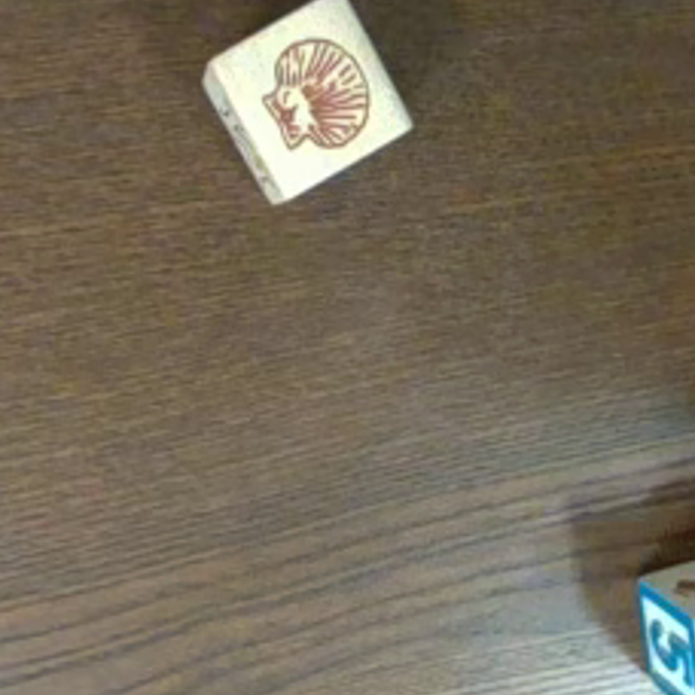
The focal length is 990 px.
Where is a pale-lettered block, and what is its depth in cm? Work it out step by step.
Pixel: (303, 96)
Opposite edges: (235, 138), (376, 58)
Apparent size = √((376 − 235)² + (138 − 58)²) = 162 px
True size ≈ 3.2 cm
Depth = focal length × true size / apparent size = 990 × 3.2 / 162 = 19.6 cm
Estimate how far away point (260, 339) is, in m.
0.23
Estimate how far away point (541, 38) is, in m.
0.23
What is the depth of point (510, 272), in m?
0.24
